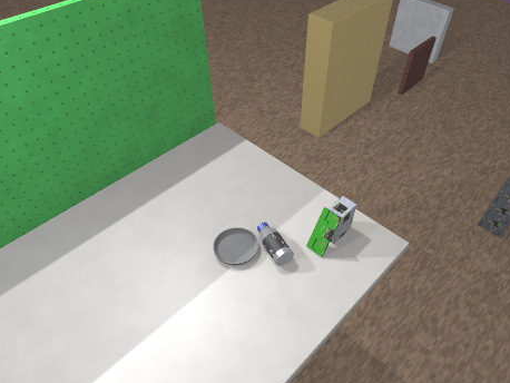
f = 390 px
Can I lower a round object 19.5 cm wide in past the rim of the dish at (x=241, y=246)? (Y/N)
N
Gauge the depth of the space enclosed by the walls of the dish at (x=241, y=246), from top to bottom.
roughly 1.5 cm
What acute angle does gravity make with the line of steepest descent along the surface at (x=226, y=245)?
roughly 89 degrees
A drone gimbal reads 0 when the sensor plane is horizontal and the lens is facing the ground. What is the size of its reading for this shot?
roughly 44 degrees
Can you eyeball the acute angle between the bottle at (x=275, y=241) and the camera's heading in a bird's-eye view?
roughly 26 degrees
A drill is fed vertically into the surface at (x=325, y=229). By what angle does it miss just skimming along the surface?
roughly 27 degrees
